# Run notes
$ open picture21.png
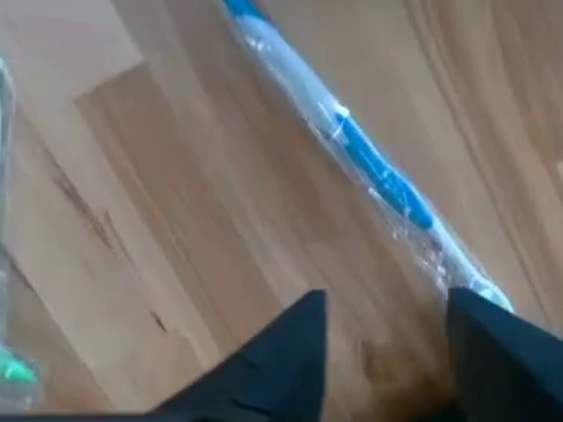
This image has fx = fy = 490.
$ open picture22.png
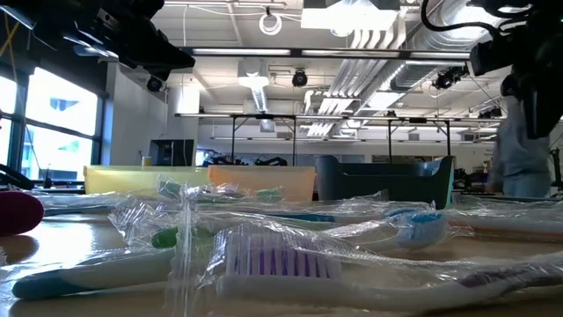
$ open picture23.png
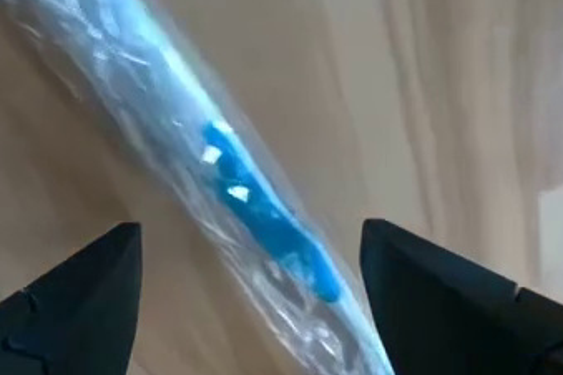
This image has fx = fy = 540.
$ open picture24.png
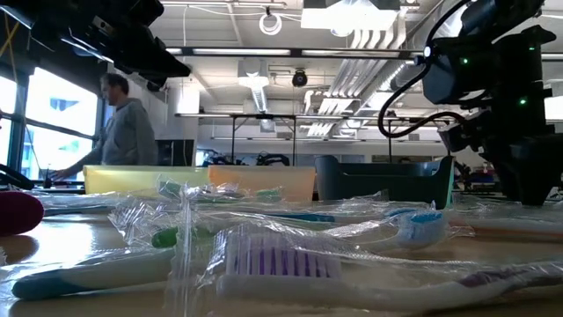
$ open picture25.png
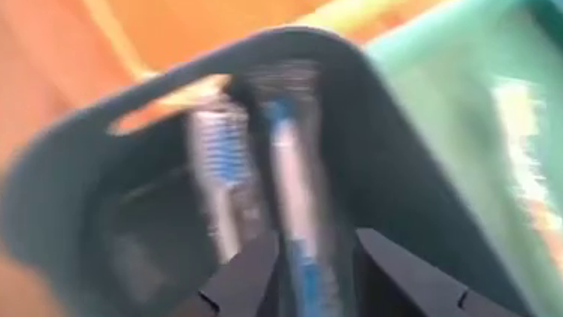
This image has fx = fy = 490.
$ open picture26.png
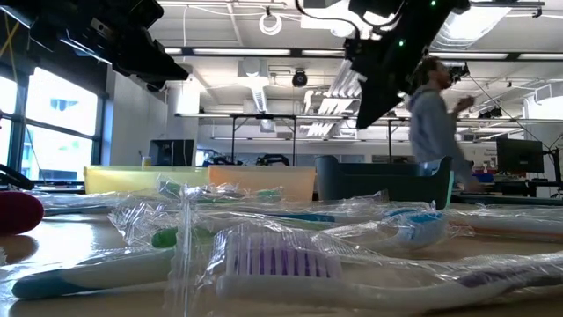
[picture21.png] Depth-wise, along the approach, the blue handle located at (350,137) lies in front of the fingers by 90 millimeters.
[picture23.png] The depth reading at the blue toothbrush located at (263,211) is 116 millimeters.
